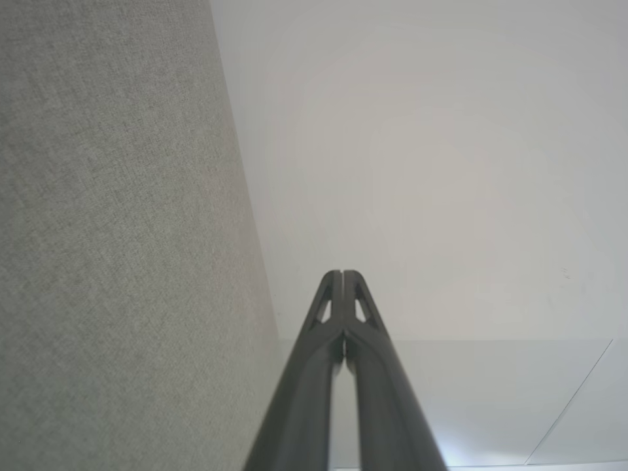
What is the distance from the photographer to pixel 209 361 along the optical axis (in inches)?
11.64

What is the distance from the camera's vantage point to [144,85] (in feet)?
0.676

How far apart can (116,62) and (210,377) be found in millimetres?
254

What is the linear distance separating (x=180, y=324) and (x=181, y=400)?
0.194ft

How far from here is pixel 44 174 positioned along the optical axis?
145 mm

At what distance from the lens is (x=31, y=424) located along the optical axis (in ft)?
0.480

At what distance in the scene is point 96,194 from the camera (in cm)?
17.2

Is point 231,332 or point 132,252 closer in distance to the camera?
point 132,252

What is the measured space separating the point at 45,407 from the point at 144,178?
5.02 inches

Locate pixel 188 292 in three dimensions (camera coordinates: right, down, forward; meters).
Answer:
(-0.097, 0.044, 0.261)

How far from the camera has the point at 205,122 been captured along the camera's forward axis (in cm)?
29.9

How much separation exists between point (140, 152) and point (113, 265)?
0.228 feet

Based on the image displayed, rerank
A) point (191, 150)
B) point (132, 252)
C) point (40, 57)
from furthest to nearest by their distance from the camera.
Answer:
point (191, 150) → point (132, 252) → point (40, 57)

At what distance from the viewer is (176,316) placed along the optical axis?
0.804 feet

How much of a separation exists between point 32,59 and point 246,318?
0.319 metres

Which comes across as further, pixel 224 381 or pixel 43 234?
pixel 224 381

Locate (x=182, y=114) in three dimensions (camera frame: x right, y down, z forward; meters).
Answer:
(-0.102, -0.094, 0.256)

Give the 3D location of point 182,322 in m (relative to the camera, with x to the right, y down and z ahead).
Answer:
(-0.098, 0.065, 0.254)

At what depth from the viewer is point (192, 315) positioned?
26.7cm

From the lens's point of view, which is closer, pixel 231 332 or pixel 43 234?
pixel 43 234

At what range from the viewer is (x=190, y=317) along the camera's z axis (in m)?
0.265

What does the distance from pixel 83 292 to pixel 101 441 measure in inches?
3.36

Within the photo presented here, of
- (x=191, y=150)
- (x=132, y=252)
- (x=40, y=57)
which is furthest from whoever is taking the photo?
(x=191, y=150)
